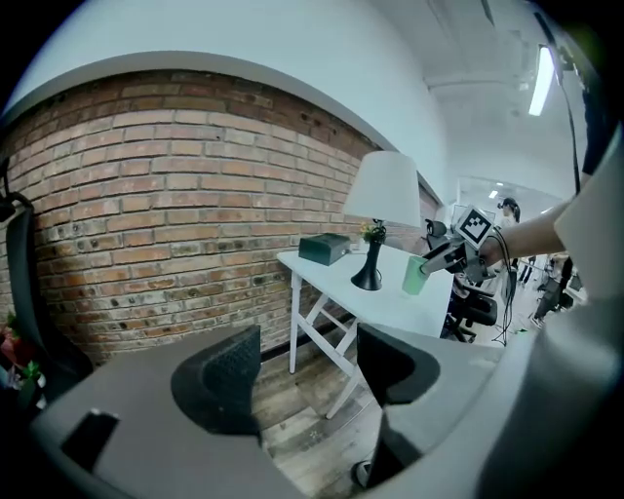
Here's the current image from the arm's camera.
Query: Distance of the spot at (323, 151) from the lens in cm? Just the number.
Result: 66.4
Query: Distance of the spot at (223, 257) from the lens in cm? Just the number.
Result: 54.6
Query: Distance of the spot at (188, 183) from the lens in cm? Just the number.
Result: 39.6
